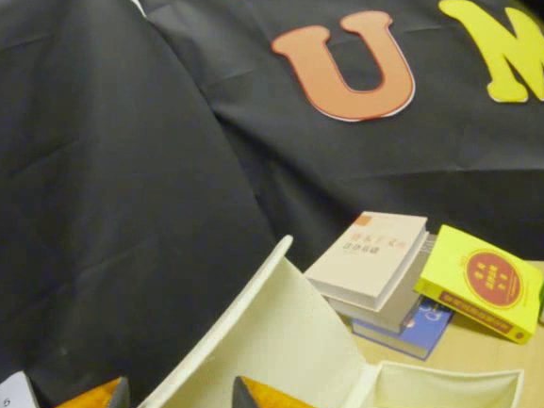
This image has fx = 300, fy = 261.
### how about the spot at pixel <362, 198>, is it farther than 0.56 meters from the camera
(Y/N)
Y

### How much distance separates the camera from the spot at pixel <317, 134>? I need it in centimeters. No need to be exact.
78 centimeters

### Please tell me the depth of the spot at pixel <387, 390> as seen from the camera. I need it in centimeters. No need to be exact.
30 centimeters

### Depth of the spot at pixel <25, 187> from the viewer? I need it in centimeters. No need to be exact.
53 centimeters

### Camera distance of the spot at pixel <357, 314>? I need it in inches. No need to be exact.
20 inches

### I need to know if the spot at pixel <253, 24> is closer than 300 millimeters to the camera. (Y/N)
N

